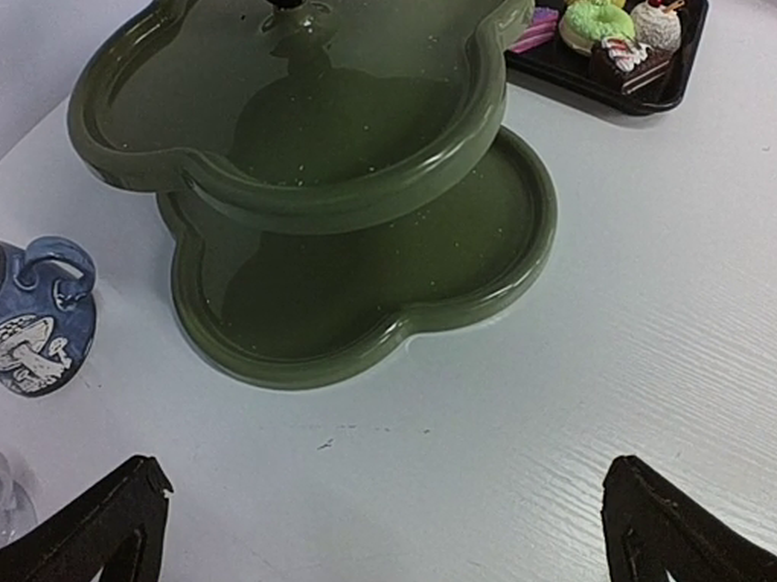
> I want to touch the black tray at (552, 63). How should I move, in my own frame?
[A] right 5.4 inches / down 1.5 inches / forward 14.4 inches [B] left 5.4 inches / down 1.5 inches / forward 14.4 inches [C] right 5.4 inches / up 1.5 inches / forward 14.4 inches [D] left 5.4 inches / up 1.5 inches / forward 14.4 inches
[C]
> Is the separation between the blue pot at (25, 314) and the tool tip below 5 inches?
[A] No [B] Yes
[A]
